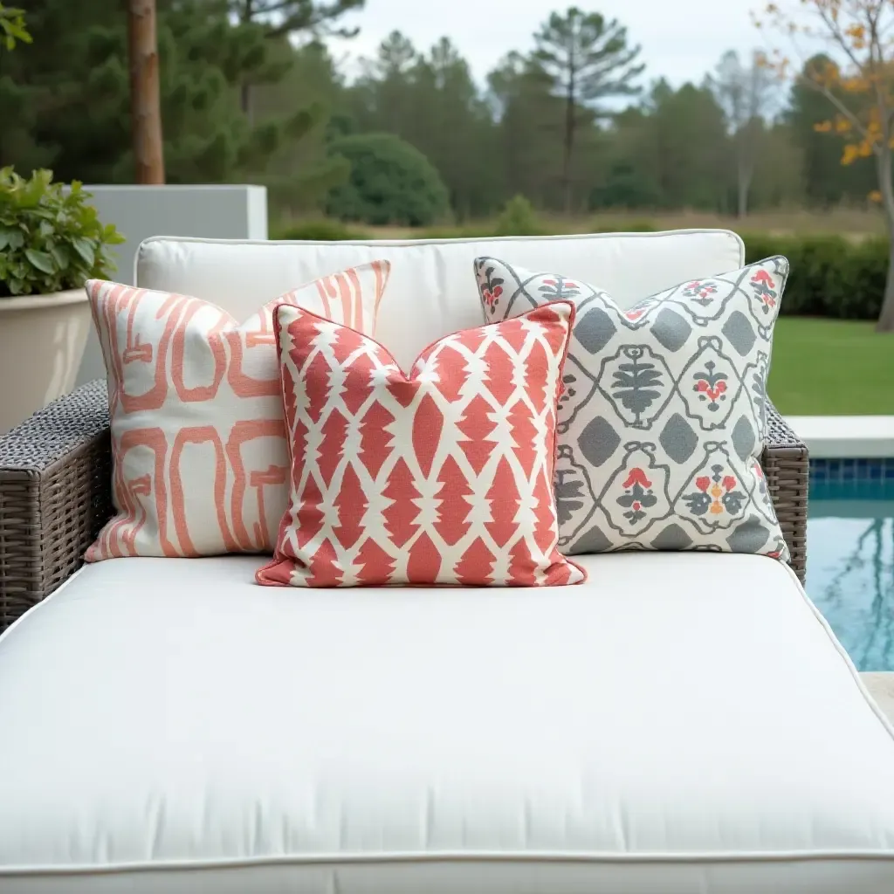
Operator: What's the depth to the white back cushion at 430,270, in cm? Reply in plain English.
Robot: Estimated at 303 cm.
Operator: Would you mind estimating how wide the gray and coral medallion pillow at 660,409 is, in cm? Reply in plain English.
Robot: Just about 41 cm.
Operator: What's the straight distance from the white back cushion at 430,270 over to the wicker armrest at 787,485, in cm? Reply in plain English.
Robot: Roughly 67 cm in a straight line.
